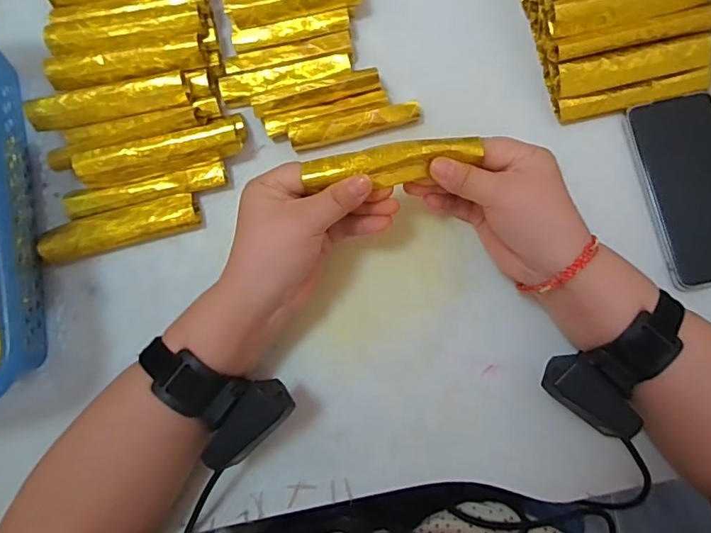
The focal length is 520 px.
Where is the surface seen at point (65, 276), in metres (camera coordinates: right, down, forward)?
(-0.245, 0.009, 0.454)

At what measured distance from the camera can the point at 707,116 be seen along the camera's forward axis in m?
0.431

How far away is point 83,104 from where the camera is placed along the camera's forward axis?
0.440 meters

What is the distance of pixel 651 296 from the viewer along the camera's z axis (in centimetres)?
35.0

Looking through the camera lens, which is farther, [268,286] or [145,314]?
[145,314]

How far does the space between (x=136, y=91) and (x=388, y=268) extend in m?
0.254

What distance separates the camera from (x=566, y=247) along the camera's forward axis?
0.354 m

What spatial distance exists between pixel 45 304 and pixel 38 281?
0.020 metres

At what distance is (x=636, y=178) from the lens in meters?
0.426

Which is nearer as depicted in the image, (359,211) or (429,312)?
(359,211)

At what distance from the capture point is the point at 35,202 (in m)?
0.456

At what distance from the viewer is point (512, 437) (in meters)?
0.416

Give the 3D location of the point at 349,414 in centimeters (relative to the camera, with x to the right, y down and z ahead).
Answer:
(-0.4, 12.1, 42.0)

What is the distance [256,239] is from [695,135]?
1.269ft

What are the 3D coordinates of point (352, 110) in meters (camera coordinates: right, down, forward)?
(-0.002, -0.134, 0.446)

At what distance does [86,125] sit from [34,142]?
0.202 ft

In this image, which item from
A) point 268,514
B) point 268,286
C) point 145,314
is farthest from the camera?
point 145,314

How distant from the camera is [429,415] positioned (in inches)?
16.37

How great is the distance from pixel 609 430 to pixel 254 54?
42.2 centimetres

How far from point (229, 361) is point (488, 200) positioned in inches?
8.58

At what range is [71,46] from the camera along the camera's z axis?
45.2 cm

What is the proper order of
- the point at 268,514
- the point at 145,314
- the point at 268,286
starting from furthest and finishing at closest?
the point at 145,314, the point at 268,514, the point at 268,286
